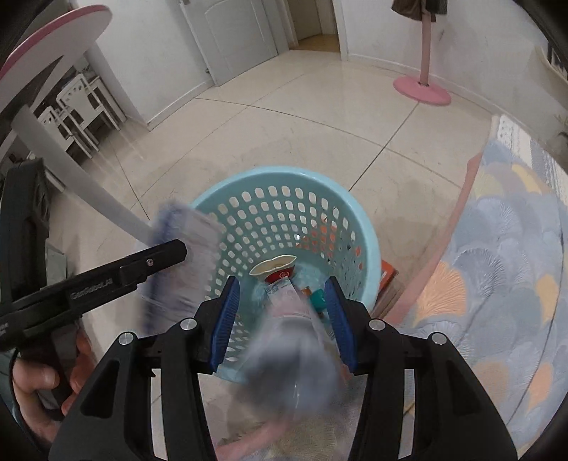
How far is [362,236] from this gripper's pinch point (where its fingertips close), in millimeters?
122

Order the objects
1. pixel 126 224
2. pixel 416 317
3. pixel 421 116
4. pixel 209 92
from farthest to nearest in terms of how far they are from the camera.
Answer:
1. pixel 209 92
2. pixel 421 116
3. pixel 126 224
4. pixel 416 317

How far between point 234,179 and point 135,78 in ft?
5.248

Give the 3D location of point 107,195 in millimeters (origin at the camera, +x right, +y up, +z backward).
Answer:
(-485, 98, -449)

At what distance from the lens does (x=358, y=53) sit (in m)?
1.145

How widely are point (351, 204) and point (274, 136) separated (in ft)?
2.495

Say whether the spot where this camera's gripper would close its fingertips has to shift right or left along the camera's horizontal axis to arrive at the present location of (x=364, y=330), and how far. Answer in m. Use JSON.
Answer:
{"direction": "right", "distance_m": 0.030}

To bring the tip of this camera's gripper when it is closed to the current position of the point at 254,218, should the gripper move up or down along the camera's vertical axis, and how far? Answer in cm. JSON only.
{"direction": "up", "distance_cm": 5.7}

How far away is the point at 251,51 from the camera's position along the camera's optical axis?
142.5 cm

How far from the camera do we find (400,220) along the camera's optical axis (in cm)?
56.9

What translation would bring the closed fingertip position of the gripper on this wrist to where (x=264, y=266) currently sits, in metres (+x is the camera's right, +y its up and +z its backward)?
(-0.039, -0.033, -0.297)

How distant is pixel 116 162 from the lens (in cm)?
130.6

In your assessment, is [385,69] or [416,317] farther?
[385,69]

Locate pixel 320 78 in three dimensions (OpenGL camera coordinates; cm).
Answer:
(23.2, 96.5, -112.8)

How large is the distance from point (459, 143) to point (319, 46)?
1.795 m

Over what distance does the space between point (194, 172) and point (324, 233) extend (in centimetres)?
78.7

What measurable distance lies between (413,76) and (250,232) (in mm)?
1496

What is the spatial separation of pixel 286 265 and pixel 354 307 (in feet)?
1.105

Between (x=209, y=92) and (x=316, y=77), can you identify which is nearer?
(x=316, y=77)

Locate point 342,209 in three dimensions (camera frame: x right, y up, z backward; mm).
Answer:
(67, 24, -244)

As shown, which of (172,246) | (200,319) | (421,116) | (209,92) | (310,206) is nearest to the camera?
(200,319)

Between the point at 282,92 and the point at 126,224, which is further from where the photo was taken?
the point at 282,92

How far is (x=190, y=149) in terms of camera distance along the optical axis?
101.6cm

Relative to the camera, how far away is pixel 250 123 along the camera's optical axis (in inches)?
39.09

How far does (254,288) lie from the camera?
1.460 ft

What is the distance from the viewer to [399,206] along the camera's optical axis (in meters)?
0.592

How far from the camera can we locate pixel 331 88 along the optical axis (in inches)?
40.57
